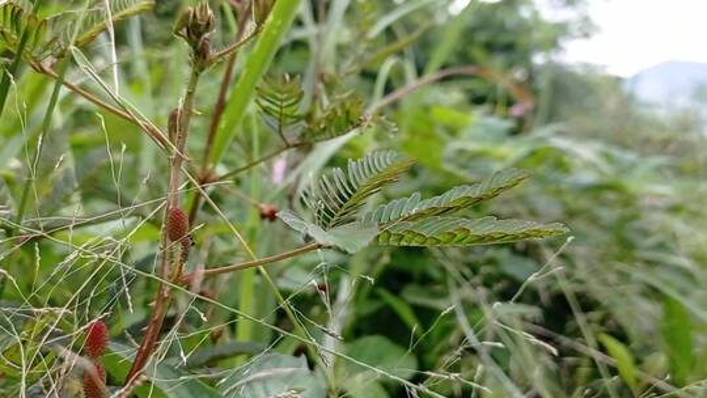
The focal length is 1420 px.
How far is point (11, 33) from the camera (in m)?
0.407
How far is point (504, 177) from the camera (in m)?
0.377
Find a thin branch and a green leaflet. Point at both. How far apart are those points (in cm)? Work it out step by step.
Thin branch: pixel (164, 240), depth ≈ 38.5 cm
Green leaflet: pixel (464, 232), depth ≈ 36.4 cm
Offset across the image ≈ 8.0 cm
Depth offset = 38.5 − 36.4 = 2.1 cm
Total distance = √(offset across the image² + depth offset²) = √(8.0² + 2.1²) = 8.3 cm
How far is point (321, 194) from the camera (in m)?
0.394
